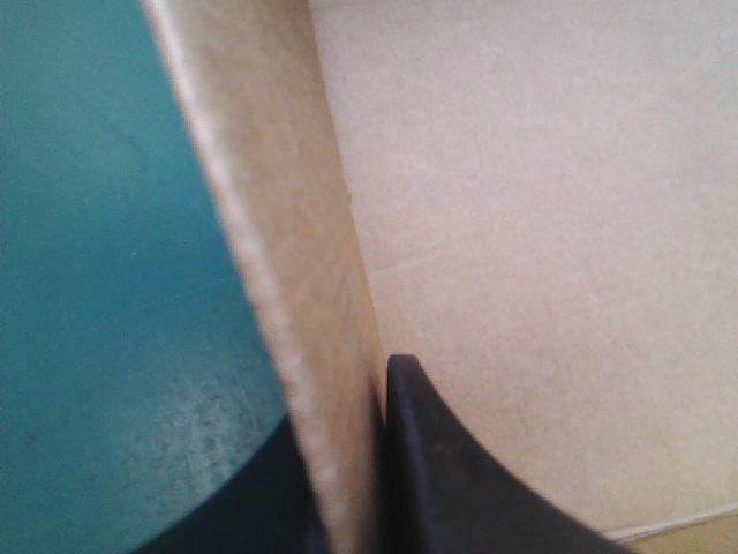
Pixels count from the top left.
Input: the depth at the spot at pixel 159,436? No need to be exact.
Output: The depth of the spot at pixel 159,436 is 249 millimetres.
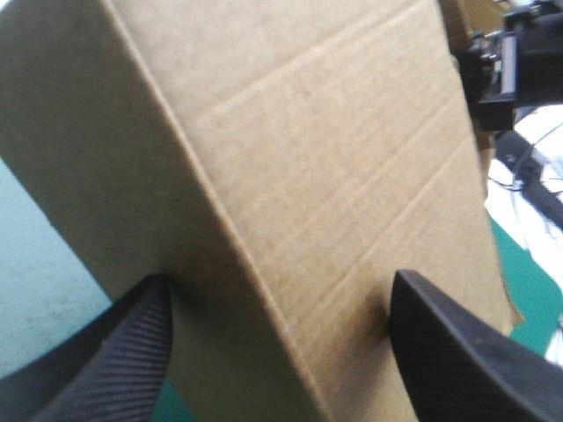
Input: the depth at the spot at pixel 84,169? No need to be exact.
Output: The depth of the spot at pixel 84,169 is 119 millimetres.
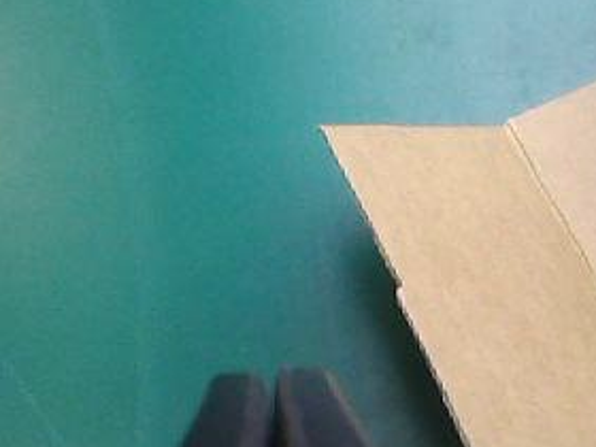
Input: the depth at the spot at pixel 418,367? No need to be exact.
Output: The depth of the spot at pixel 418,367 is 371 millimetres.
